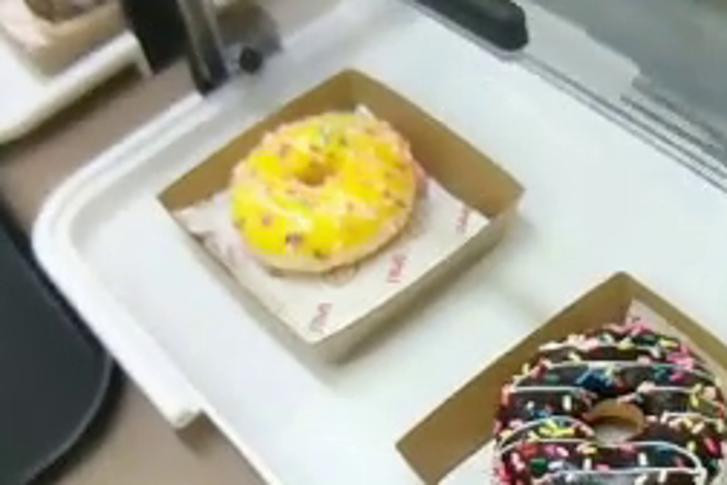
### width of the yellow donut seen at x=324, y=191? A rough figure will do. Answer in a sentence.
The real-world width of the yellow donut seen at x=324, y=191 is close to 9 cm.

